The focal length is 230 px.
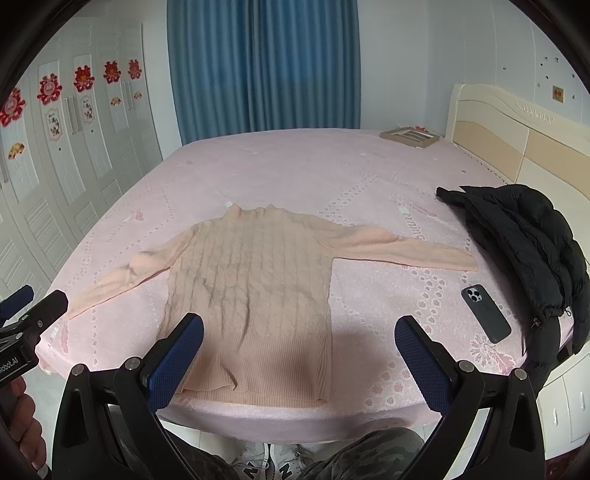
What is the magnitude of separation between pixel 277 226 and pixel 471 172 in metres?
1.164

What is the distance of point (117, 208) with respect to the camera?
2.617 feet

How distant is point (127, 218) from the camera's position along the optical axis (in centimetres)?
71.3

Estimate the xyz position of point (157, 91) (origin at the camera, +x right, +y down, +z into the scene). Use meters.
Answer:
(-1.573, -1.773, 1.667)

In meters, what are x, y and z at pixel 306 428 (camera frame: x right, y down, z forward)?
(0.011, 0.270, 0.271)

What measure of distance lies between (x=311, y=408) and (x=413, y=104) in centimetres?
261.3

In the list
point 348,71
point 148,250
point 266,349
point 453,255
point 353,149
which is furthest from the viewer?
point 348,71

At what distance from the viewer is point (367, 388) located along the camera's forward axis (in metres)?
0.285

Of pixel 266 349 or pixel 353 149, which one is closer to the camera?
pixel 266 349

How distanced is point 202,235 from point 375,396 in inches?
21.23

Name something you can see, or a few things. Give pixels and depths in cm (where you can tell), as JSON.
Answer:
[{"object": "black puffer jacket", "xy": [524, 247]}, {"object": "small peach cable-knit sweater", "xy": [251, 292]}, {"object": "headboard", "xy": [516, 140]}, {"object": "dark phone", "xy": [486, 313], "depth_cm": 34.2}]

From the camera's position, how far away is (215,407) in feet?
0.873

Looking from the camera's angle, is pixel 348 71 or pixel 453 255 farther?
pixel 348 71

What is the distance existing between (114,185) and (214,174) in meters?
1.408

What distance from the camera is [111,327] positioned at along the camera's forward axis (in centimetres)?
35.7

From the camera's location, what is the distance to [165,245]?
559 mm

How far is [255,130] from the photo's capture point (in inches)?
80.17

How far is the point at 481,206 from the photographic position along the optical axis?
0.478 meters
